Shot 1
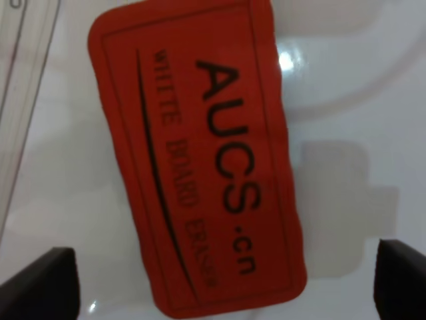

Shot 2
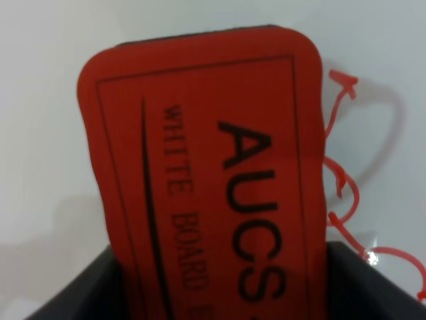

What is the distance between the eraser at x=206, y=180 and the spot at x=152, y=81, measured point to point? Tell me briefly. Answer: Straight line: 2.7 cm.
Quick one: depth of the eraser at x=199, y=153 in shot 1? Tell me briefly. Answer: About 12.7 cm from the camera.
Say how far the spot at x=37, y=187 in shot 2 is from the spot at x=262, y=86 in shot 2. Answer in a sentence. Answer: I get 13.6 cm.
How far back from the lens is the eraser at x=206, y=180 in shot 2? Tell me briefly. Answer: Approximately 9.9 cm.
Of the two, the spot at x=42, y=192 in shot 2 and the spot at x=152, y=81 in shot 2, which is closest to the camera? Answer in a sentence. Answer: The spot at x=152, y=81 in shot 2 is closer.
